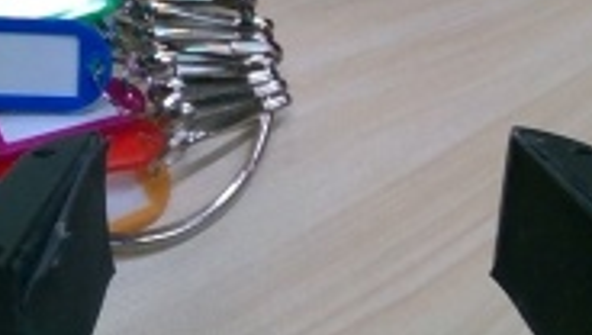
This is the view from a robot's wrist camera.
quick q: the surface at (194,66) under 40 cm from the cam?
Yep.
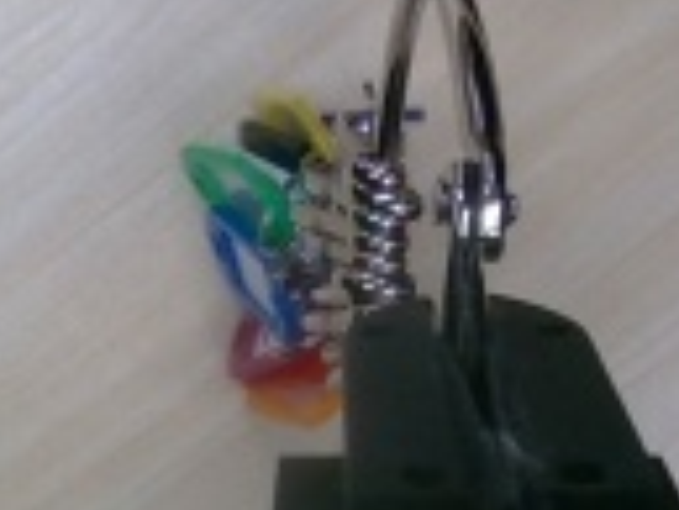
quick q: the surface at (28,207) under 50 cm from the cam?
Yep.
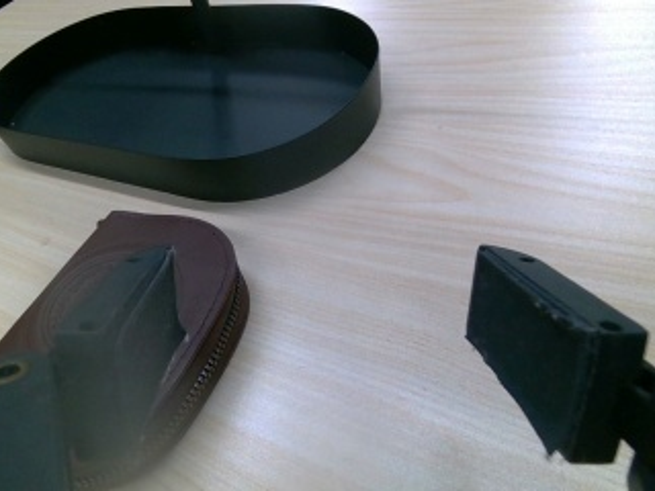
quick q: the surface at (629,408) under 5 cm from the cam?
Nope.
